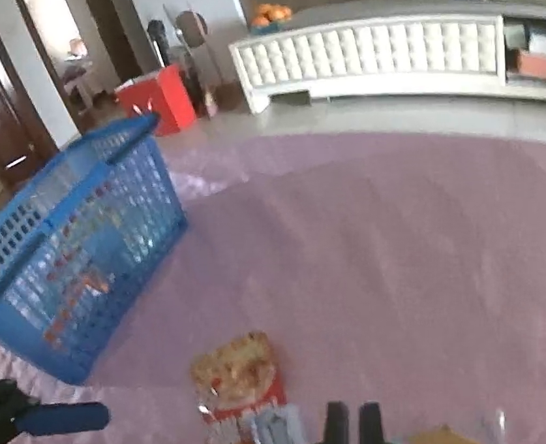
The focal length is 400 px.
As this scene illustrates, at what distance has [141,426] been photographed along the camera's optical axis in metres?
0.25

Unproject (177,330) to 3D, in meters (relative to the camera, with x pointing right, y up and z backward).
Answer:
(-0.080, -0.085, -0.313)

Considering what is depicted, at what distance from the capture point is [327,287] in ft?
0.96

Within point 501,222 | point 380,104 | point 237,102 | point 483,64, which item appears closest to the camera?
point 501,222

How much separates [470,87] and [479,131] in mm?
265

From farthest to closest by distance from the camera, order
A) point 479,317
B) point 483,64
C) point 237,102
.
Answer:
point 237,102
point 483,64
point 479,317

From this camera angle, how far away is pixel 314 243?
0.34m

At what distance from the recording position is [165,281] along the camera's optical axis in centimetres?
37.0

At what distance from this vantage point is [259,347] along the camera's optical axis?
26.2cm

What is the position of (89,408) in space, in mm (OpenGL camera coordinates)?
(-108, -95, -189)

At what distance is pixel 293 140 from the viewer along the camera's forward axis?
50.5cm

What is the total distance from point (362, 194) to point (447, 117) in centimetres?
117.5

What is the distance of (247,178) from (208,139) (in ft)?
4.84

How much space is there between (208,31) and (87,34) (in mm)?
2168

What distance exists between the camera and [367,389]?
0.710 ft

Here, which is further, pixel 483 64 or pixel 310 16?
pixel 310 16

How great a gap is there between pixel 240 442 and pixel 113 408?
0.406ft

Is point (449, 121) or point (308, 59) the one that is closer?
point (449, 121)

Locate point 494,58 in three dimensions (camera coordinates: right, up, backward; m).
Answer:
(0.771, 0.661, -1.243)

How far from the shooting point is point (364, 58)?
150.1cm

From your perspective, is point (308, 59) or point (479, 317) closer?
point (479, 317)

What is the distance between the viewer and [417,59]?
139.8cm

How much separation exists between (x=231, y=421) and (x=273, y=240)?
0.17 meters
